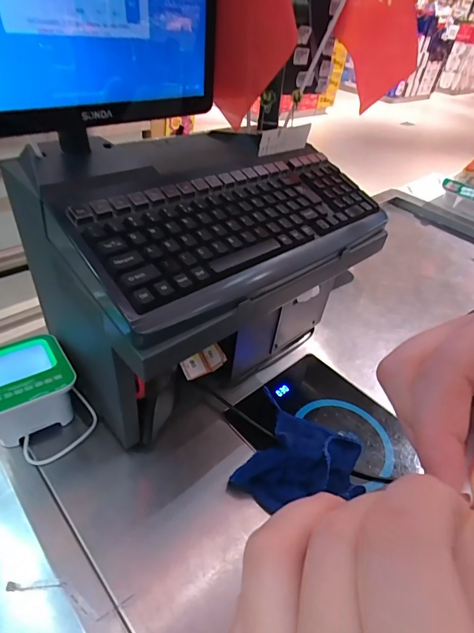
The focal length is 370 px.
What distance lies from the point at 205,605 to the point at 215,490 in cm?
11.1

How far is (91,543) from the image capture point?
387 mm

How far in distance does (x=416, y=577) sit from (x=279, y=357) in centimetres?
55.2

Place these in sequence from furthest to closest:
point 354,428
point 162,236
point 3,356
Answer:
point 354,428 > point 3,356 > point 162,236

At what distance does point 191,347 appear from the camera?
335mm

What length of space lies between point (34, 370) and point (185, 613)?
1.053 feet

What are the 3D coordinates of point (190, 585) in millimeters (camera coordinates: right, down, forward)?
(-46, 268, 373)

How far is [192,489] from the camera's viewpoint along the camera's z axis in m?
0.447

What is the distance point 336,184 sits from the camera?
49.9 cm

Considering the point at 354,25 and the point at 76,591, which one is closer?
the point at 76,591

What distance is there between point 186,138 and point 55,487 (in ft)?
1.493

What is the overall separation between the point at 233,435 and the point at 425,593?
44.8 centimetres

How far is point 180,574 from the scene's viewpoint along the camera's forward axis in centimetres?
37.9

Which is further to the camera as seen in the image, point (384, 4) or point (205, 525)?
point (384, 4)

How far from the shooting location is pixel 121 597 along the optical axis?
35.5 cm

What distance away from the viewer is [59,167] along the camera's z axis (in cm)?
36.9

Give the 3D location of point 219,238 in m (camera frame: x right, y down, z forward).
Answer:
(-0.017, -0.075, 0.364)

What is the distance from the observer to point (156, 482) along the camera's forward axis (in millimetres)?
447

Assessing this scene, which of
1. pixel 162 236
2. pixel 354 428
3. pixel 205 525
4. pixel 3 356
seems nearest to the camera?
pixel 162 236

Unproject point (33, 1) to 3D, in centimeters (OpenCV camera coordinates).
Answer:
(-14.0, -21.7, 25.8)

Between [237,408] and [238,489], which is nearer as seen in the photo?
[238,489]

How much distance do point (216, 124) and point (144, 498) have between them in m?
0.473

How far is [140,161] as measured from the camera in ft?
1.317
